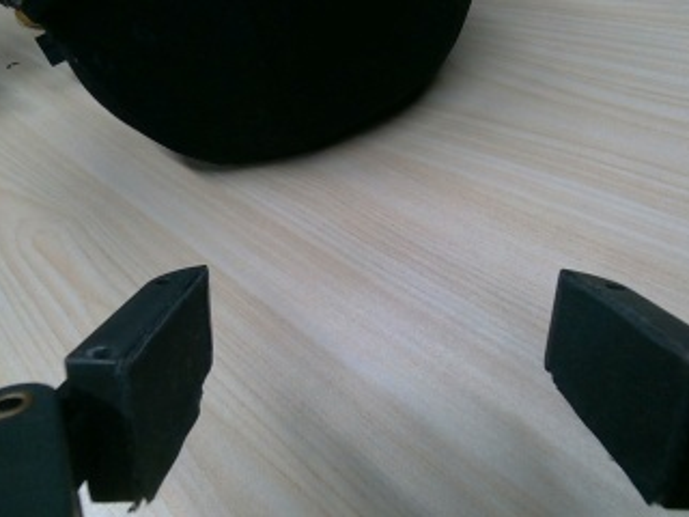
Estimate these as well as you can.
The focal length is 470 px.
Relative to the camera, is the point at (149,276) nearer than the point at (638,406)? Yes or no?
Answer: no
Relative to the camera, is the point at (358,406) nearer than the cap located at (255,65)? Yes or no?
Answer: yes
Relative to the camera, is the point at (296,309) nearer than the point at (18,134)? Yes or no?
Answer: yes
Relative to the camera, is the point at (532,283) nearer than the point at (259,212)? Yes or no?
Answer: yes
